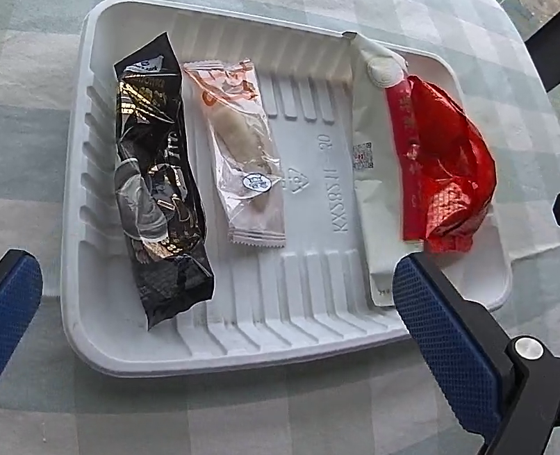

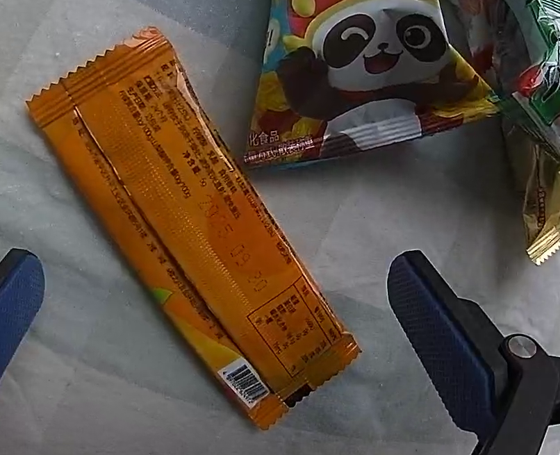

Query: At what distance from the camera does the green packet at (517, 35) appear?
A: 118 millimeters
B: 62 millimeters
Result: A
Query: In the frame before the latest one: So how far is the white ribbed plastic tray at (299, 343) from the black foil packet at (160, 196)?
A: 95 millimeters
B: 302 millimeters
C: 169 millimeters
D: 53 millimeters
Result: A
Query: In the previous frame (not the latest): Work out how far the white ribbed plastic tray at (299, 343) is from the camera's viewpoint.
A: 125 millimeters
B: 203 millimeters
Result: B
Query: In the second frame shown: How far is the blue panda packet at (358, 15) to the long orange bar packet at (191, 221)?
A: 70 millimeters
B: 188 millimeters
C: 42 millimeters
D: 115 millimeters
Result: A
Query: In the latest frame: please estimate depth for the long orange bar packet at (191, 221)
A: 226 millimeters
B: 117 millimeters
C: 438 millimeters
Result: B
